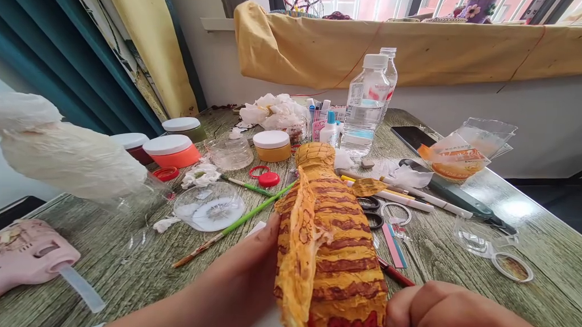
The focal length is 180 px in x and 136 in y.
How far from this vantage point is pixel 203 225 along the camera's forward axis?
0.238 metres

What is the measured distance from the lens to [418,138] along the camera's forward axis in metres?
0.375

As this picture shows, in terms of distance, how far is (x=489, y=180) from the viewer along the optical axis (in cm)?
26.2

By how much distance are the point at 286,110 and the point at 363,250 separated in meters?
0.328

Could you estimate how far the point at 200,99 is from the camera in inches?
24.09

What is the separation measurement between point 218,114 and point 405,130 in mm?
554

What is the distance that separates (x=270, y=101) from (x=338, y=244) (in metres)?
0.353

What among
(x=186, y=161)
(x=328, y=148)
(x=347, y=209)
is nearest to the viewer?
(x=347, y=209)

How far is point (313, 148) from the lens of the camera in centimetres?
17.9

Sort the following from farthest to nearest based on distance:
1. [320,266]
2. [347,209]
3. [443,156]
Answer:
[443,156]
[347,209]
[320,266]

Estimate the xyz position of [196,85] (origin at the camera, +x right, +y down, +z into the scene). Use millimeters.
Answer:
(-273, -305, 567)

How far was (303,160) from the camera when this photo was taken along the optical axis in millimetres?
175

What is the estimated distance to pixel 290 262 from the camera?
7.8 centimetres

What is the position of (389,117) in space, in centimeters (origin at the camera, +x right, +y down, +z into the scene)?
(30.7, -19.1, 51.3)

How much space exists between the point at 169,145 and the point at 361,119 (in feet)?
1.080

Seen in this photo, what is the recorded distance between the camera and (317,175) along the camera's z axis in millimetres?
149

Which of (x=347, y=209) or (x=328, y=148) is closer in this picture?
(x=347, y=209)

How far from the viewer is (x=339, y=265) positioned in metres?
0.095

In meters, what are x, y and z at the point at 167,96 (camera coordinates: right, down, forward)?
(-0.284, -0.212, 0.468)

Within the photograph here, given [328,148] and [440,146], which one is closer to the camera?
[328,148]

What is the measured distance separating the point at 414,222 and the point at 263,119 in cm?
35.4

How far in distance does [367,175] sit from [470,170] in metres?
0.157

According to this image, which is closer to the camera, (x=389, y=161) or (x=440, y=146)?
(x=440, y=146)
